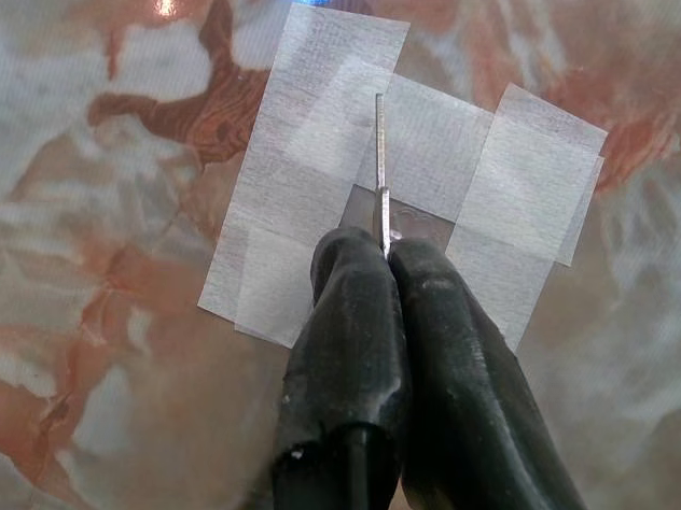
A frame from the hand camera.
the depth at the taped hook at x=412, y=223 (mm)? Use a full sentence.
The taped hook at x=412, y=223 appears at a camera distance of 134 millimetres.
is the point at x=68, y=245 closer than 80 millimetres to the camera
No
What's the length of the vector from the point at x=56, y=204 to the point at x=433, y=210 (mm)? Use a full sentence.
Measured in 3D, the distance from the point at x=56, y=204 to the point at x=433, y=210 is 117 millimetres.
does the point at x=656, y=315 exceed 70 millimetres in distance from the camera
Yes
What distance separates the point at x=83, y=298 from the camera (mm)? Use a full sentence.
The distance between the camera and the point at x=83, y=298 comes out to 138 millimetres.
Let me know the depth of the point at x=56, y=204. I need it in mm. Use a full sentence.
Relative to the camera, the point at x=56, y=204 sits at a depth of 133 millimetres.
The point at x=166, y=34 closer than 300 millimetres to the lens?
Yes
Depth to the point at x=433, y=210, please. I need it in mm. Use a full sentence.
The range from the camera to the point at x=433, y=210 is 134 millimetres.
